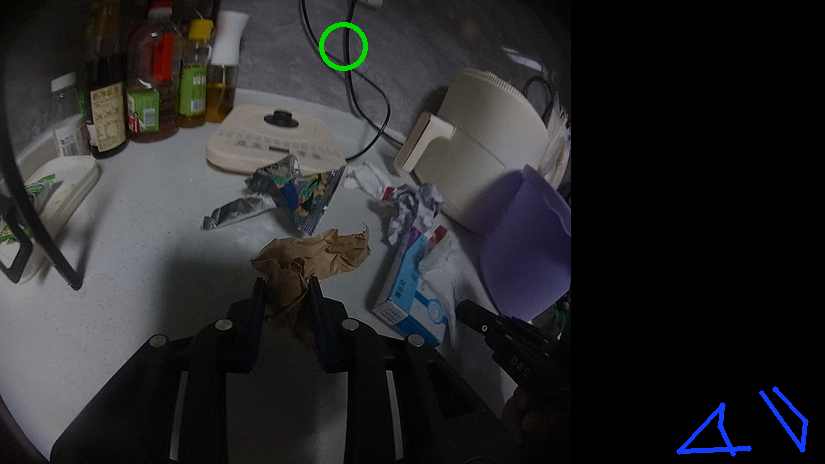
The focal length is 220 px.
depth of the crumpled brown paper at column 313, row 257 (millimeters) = 137
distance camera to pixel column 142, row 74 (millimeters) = 188
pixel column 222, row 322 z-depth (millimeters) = 78
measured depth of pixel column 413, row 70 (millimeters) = 298
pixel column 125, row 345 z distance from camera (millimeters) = 95
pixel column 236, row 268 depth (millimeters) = 157
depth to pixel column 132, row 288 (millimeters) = 123
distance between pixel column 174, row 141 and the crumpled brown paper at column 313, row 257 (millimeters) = 269
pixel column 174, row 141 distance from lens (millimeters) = 274
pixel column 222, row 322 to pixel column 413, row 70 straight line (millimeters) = 505
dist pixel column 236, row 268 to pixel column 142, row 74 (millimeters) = 278
